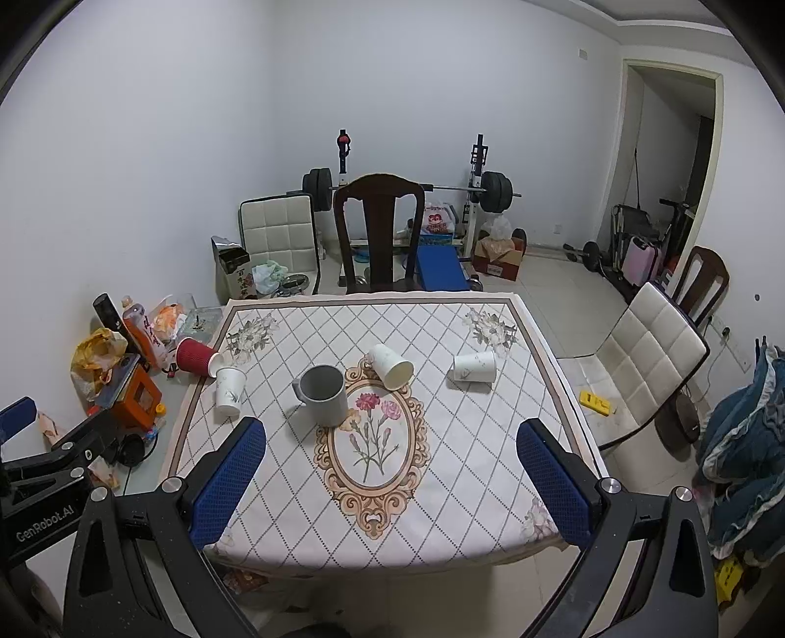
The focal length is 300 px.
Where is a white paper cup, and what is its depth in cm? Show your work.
Pixel: (391, 366)
Edges: (379, 344), (405, 385)
Size in pixels = √((405 − 379)² + (385 − 344)²) = 49 px
Physical size ≈ 10.3 cm
Depth = focal length × physical size / size in pixels = 300 × 10.3 / 49 = 63.1 cm
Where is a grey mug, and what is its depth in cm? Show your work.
Pixel: (320, 388)
Edges: (308, 369), (344, 420)
Size in pixels = √((344 − 308)² + (420 − 369)²) = 62 px
Physical size ≈ 11.7 cm
Depth = focal length × physical size / size in pixels = 300 × 11.7 / 62 = 56.6 cm
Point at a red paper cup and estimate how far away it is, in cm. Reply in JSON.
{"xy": [195, 357], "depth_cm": 60.4}
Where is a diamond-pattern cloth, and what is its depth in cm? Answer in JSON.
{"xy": [470, 510], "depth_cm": 44.1}
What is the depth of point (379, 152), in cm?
204.4
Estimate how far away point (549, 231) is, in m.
2.596
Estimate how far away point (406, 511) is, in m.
0.444
